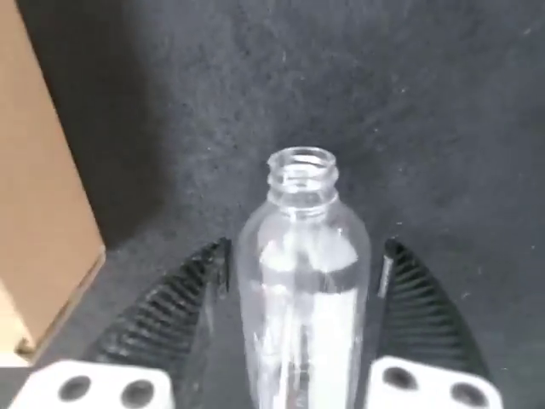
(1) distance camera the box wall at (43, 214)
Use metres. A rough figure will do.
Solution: 0.11 metres
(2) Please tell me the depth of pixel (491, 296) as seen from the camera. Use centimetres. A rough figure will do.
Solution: 15 centimetres
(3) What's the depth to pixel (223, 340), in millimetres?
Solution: 174 millimetres
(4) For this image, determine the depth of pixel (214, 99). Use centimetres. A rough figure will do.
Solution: 12 centimetres
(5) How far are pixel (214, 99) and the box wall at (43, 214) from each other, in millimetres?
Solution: 61 millimetres
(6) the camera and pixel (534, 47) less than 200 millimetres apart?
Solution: yep
